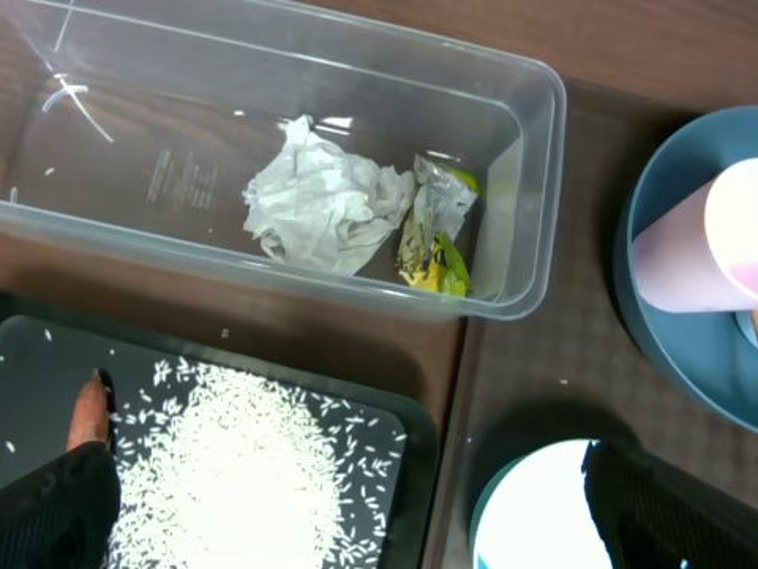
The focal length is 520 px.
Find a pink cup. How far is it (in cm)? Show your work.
Position in the image: (742, 252)
Opposite edges: (737, 162), (744, 309)
Apparent span = √((744 - 737)² + (309 - 162)²) = 147 px
Real span ≈ 7.4 cm
Depth = focal length · real span / apparent span = 520 · 7.4 / 147 = 26.2 cm
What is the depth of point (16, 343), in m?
0.295
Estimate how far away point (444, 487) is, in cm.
29.6
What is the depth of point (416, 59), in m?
0.264
